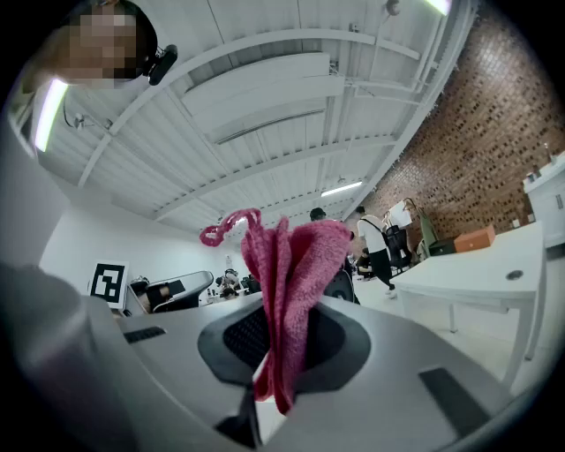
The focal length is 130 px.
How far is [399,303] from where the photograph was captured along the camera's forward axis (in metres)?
1.45

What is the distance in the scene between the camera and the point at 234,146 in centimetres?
180.7

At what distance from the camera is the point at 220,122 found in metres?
1.14

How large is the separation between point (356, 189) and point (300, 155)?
10.549 feet

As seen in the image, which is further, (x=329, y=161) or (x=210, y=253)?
(x=210, y=253)

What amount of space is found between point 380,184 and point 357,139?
66.88 inches

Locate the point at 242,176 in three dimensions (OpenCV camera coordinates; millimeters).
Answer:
(-802, -944, 2323)

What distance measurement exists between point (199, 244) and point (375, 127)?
566.2 centimetres

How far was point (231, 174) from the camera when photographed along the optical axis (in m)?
2.36

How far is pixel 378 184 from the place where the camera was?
3.31 metres

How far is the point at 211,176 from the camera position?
2.23 metres

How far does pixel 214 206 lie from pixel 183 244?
153.2cm

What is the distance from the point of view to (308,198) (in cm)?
395.6

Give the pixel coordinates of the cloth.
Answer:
(292, 264)

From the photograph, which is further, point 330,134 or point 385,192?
point 385,192

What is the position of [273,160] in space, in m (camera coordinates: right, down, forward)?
(-0.226, -1.234, 2.306)

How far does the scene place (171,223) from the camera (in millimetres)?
2992
